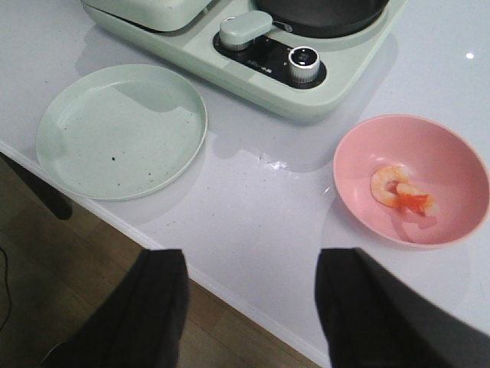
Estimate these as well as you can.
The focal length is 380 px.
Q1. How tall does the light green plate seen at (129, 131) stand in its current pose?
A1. 1.8 cm

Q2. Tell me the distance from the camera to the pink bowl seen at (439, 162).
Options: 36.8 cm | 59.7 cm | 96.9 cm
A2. 36.8 cm

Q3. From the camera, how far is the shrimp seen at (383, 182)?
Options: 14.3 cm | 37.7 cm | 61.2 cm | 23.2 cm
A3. 37.7 cm

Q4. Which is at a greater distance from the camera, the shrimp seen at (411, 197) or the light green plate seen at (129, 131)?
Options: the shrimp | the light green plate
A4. the light green plate

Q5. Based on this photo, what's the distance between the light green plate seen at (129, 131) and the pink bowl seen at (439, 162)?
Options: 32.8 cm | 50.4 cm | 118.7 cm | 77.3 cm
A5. 32.8 cm

